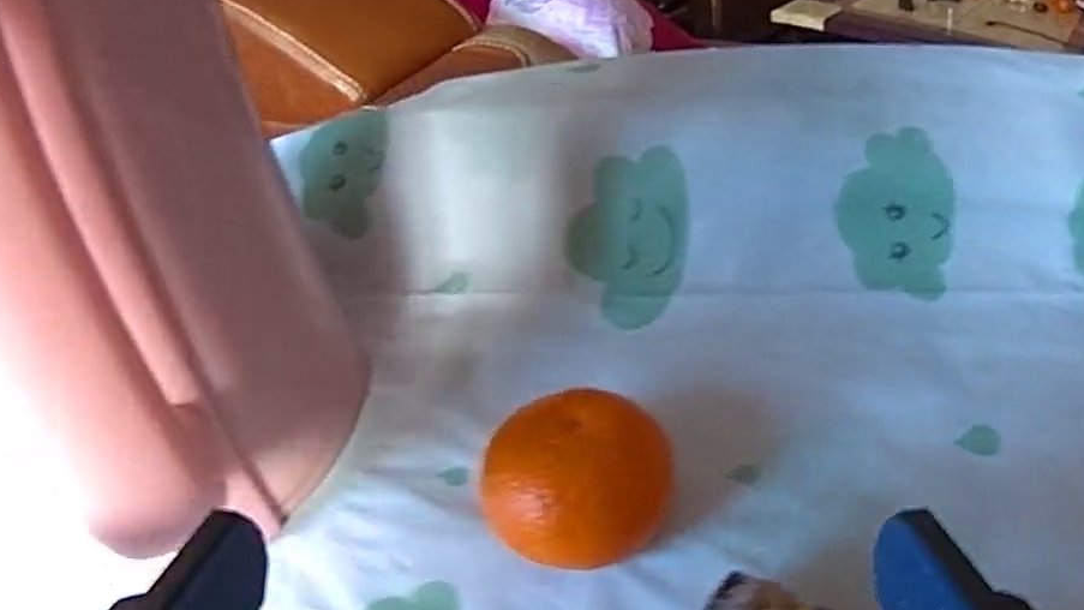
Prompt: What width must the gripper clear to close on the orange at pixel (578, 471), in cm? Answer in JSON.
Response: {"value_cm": 4.5}

